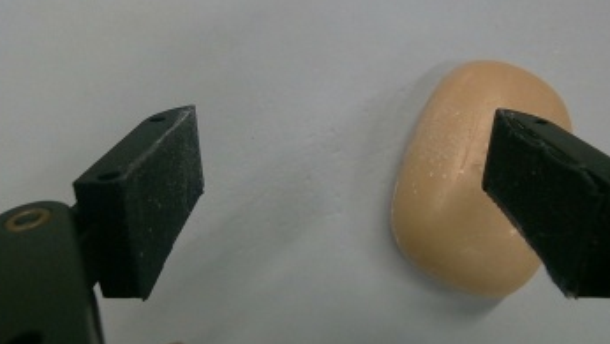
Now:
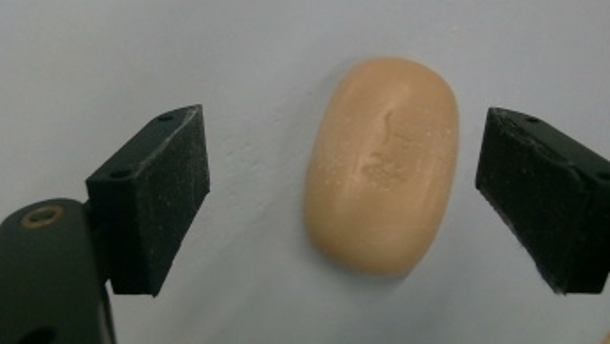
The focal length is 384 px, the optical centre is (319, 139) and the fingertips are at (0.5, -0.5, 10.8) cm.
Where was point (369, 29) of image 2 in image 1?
[466, 36]
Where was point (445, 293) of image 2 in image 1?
[543, 327]
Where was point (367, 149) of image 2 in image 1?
[478, 145]
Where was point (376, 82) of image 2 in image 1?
[479, 81]
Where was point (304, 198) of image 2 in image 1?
[394, 192]
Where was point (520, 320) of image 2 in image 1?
out of view
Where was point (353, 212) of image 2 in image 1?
[458, 212]
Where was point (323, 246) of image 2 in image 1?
[413, 249]
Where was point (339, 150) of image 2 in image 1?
[446, 142]
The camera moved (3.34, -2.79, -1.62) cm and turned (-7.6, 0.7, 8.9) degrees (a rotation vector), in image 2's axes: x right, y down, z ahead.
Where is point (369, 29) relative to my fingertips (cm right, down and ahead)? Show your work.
Match in image 1: (466, 36)
Lens distortion: small
Without the rotation = (466, 36) rotated by (7.6, -0.7, -8.9) degrees = (445, -43)
Parallax in x = 445 − 369 = 76 px
Pixels from centre = 445 − 319 = 126 px
Depth = (focal length × move right − pixels from centre × move ahead) ÷ parallax = (384 × 3.34 − 126 × (-1.62)) ÷ 76 = (1282.56 − (-204.12)) ÷ 76 = 1486.68 ÷ 76 = 19.6 cm
Right of the camera = (x − centre x) × depth ÷ focal length = (369 − 319) × 19.6 ÷ 384 = 2.6 cm
Down from the camera = (y − centre y) × depth ÷ focal length = (29 − 139) × 19.6 ÷ 384 = -5.6 cm
From the fingertips = (right, down, depth) − fingertips = (2.6, -5.6, 19.6) − (0.5, -0.5, 10.8) = (2.1, -5.1, 8.8) cm
If I closed now, would that point be between the fingertips? no
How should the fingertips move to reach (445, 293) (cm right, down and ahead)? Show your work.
Match in image 1: (543, 327)
Lens distortion: small
Without the rotation = (543, 327) rotated by (7.6, -0.7, -8.9) degrees = (547, 233)
Parallax in x = 547 − 445 = 102 px
Pixels from centre = 547 − 319 = 228 px
Depth = (focal length × move right − pixels from centre × move ahead) ÷ parallax = (384 × 3.34 − 228 × (-1.62)) ÷ 102 = (1282.56 − (-369.36)) ÷ 102 = 1651.92 ÷ 102 = 16.2 cm
Right of the camera = (x − centre x) × depth ÷ focal length = (445 − 319) × 16.2 ÷ 384 = 5.3 cm
Down from the camera = (y − centre y) × depth ÷ focal length = (293 − 139) × 16.2 ÷ 384 = 6.5 cm
From the fingertips = (right, down, depth) − fingertips = (5.3, 6.5, 16.2) − (0.5, -0.5, 10.8) = (4.8, 7.0, 5.4) cm
If I closed now, would that point be between the fingertips? no
